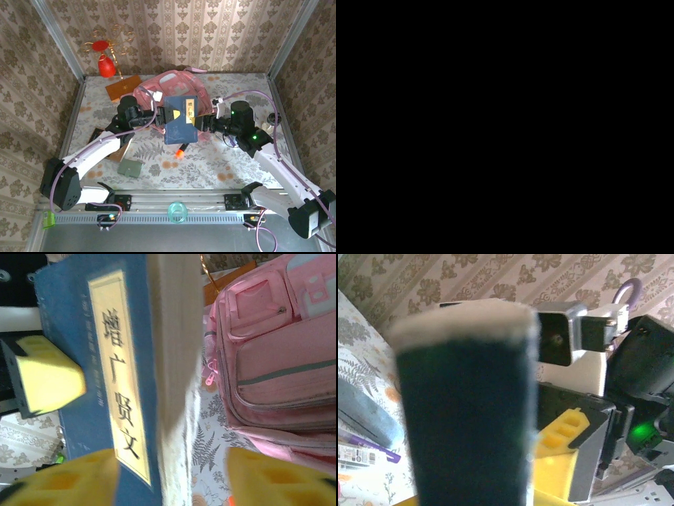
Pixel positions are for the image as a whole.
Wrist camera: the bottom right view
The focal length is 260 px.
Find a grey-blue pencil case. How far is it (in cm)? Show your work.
Position in the image: (359, 411)
Opposite edges: (350, 426), (372, 400)
Size in the image = sqrt((372 - 350)**2 + (426 - 400)**2) = 34 px
Physical size ~ 5.6 cm
Depth = focal length * physical size / size in the image = 260 * 5.6 / 34 = 42.8 cm
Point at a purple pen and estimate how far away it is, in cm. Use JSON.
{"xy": [384, 451], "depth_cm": 43.6}
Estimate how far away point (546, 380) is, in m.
0.217
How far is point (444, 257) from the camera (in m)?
0.631
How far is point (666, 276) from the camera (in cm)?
53.8
